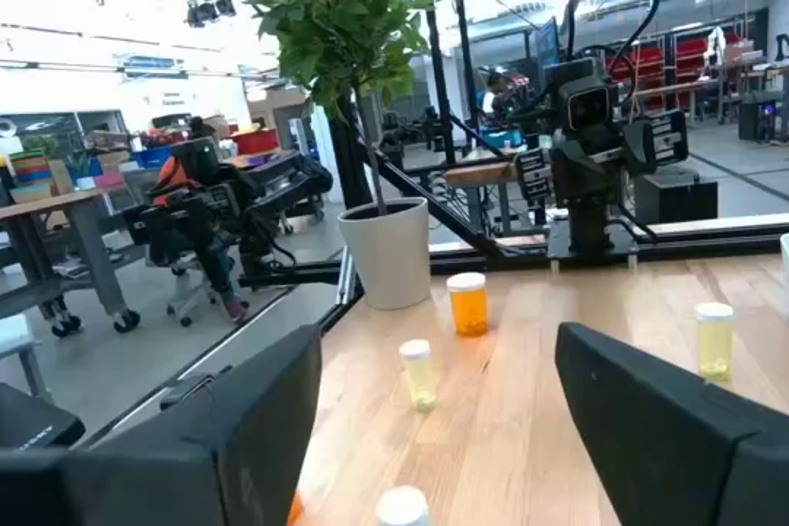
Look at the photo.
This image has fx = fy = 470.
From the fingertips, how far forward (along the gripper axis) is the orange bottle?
39.4 centimetres
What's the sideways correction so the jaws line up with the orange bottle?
5.8 centimetres right
